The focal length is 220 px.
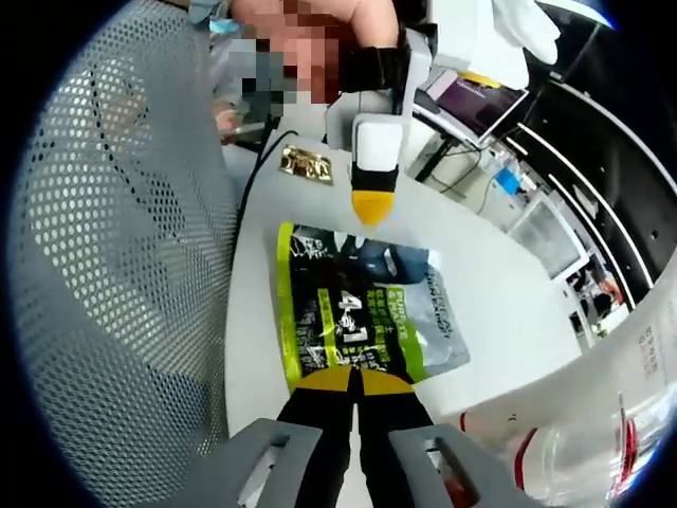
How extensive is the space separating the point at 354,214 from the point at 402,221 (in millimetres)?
69

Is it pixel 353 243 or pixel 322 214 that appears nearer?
pixel 353 243

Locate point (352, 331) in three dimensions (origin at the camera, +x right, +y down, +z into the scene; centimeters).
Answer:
(0.0, 4.1, 13.3)

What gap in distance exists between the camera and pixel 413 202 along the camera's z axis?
0.31 metres

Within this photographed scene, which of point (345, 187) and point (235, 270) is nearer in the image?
point (235, 270)

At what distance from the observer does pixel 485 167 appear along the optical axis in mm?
2493

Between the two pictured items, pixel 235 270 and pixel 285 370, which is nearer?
pixel 285 370

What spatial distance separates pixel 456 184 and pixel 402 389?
3692 mm

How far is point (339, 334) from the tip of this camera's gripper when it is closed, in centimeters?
2.4

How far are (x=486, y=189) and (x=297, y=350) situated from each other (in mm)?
2994

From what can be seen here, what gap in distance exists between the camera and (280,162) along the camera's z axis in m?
0.22

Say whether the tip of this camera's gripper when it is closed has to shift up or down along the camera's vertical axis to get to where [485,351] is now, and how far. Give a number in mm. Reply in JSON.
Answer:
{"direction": "down", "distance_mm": 35}

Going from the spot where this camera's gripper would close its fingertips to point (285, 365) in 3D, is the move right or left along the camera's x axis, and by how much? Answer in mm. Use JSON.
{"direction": "left", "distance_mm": 47}

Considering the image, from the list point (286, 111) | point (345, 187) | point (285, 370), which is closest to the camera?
point (285, 370)

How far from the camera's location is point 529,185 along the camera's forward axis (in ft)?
12.28

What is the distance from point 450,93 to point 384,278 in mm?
715

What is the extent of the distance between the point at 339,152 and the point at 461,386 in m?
0.33

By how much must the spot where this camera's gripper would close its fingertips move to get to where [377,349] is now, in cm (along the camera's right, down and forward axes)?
(0.4, -0.2, 0.5)

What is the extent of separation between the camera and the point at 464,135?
0.44m

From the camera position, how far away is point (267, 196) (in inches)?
7.04

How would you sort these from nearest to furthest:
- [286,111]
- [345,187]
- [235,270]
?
[235,270] → [345,187] → [286,111]

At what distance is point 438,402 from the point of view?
0.429 feet

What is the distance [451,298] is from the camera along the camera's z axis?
0.698ft

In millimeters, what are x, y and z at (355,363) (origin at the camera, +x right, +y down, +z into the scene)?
(2, 58, 122)

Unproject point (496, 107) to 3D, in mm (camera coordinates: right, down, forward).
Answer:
(385, -420, 391)

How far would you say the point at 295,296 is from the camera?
13.1 cm

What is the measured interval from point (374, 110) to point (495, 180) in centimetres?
302.3
